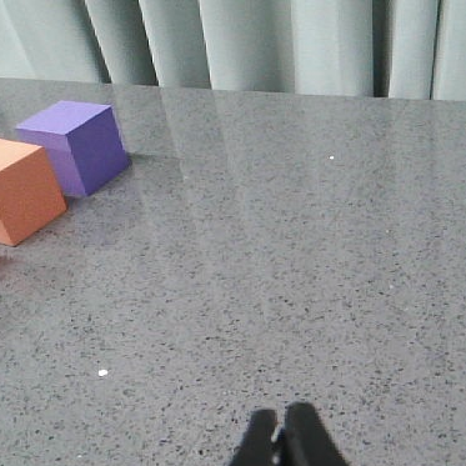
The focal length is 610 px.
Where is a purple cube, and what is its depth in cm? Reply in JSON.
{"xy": [78, 131], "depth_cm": 51.8}
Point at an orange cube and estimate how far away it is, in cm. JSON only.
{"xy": [3, 186], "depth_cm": 46.9}
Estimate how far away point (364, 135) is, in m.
0.575
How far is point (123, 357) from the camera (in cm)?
37.6
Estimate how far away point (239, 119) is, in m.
0.641
